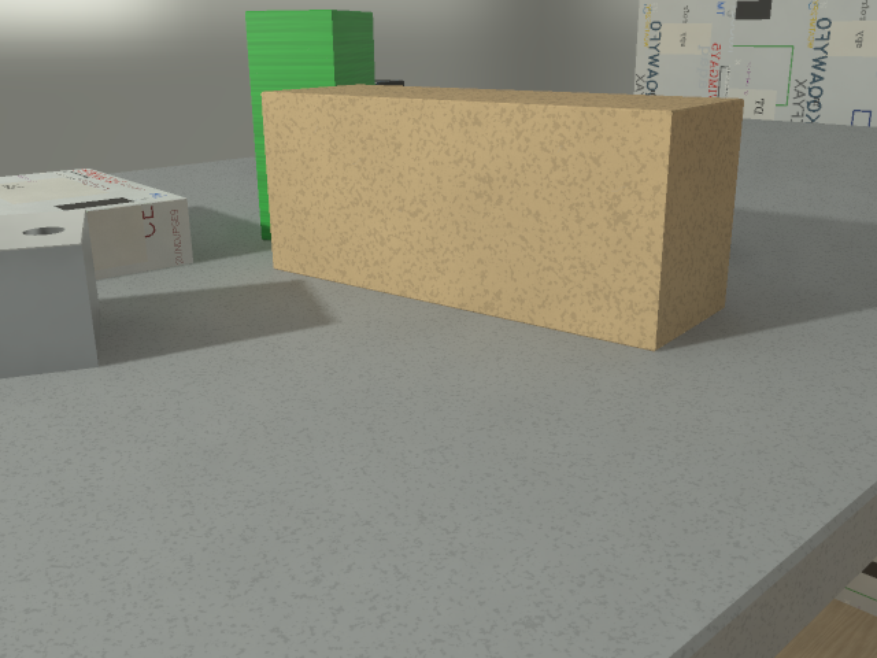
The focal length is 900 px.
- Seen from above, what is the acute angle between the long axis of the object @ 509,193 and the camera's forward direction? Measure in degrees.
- 52 degrees
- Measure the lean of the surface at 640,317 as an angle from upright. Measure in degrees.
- 0 degrees
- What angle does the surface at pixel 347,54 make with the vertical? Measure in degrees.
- 0 degrees
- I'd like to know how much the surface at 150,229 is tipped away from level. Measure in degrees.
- 90 degrees
